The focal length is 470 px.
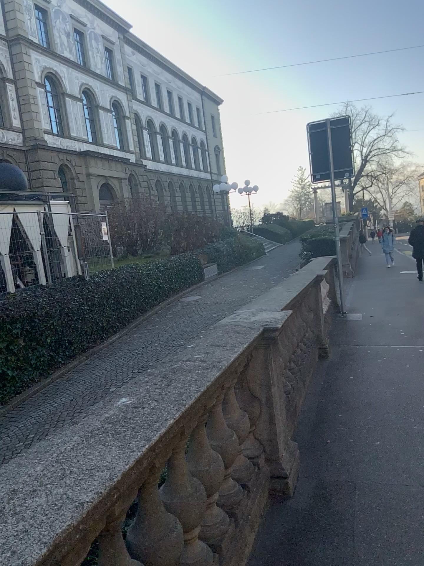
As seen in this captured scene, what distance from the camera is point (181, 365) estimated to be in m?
1.90

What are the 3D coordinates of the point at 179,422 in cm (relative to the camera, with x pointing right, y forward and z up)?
(-10, 149, -46)

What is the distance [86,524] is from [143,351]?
3.96 feet

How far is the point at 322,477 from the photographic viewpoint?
9.78 feet

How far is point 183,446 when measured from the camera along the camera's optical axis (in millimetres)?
1855

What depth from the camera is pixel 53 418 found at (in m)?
1.45

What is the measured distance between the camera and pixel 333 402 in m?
4.24

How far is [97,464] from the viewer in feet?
3.64

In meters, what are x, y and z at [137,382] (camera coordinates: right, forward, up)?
(-0.27, 1.71, -0.39)

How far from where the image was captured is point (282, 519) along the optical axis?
2.58 meters

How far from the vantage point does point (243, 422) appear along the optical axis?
8.71 ft

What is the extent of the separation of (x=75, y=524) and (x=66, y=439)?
1.11 feet

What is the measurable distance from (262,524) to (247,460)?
13.1 inches

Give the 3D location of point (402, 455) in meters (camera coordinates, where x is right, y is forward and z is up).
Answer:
(1.30, 3.19, -1.22)

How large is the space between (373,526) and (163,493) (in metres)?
1.35

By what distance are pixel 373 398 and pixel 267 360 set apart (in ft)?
6.26

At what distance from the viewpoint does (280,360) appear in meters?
3.59
